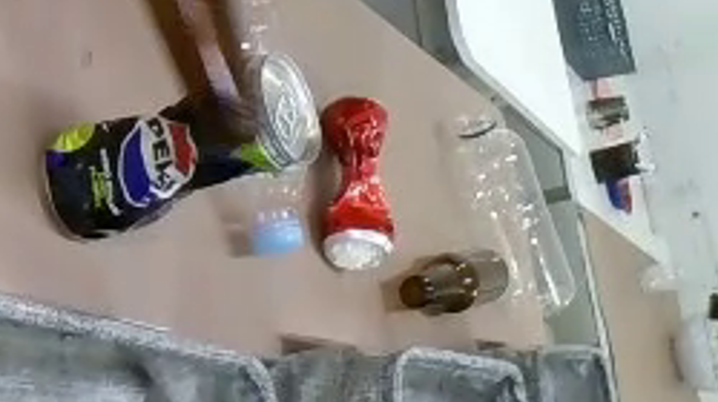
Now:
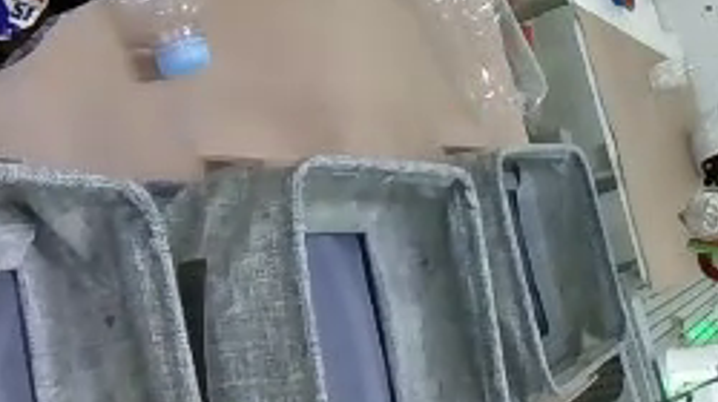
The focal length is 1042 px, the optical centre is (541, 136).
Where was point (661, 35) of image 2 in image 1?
[652, 239]
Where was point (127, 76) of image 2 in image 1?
[222, 250]
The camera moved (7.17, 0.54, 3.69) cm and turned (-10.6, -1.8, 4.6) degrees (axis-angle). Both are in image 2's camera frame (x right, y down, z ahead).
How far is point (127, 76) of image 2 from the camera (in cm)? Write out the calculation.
In image 1: (222, 250)
Lens distortion: too large to triangulate
Depth ≈ 58.3 cm
